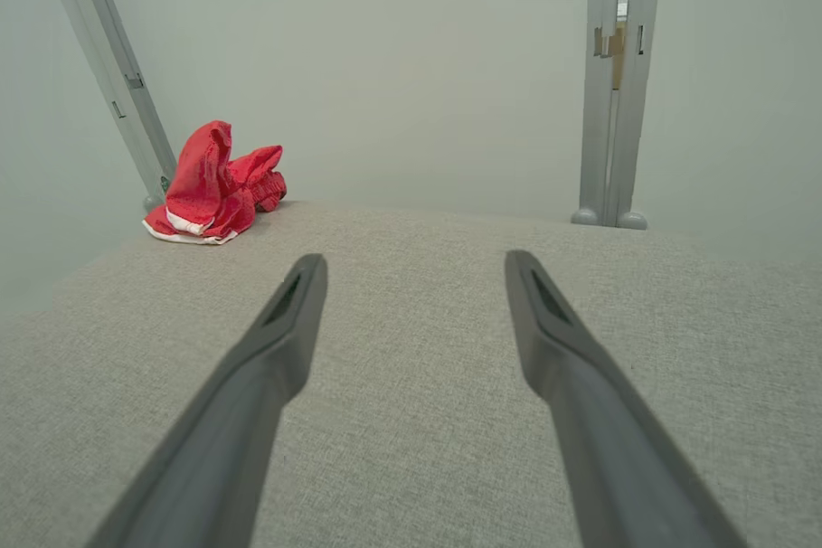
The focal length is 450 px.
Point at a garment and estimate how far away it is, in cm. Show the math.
Location: (213, 185)
Opposite edges: (176, 167), (256, 214)
Size in pixels = √((256 - 176)² + (214 - 167)²) = 93 px
True size ≈ 9.8 cm
Depth = focal length × true size / size in pixels = 450 × 9.8 / 93 = 47.4 cm
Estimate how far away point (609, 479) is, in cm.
6.0
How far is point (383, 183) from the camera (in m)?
0.852
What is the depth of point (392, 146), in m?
0.803
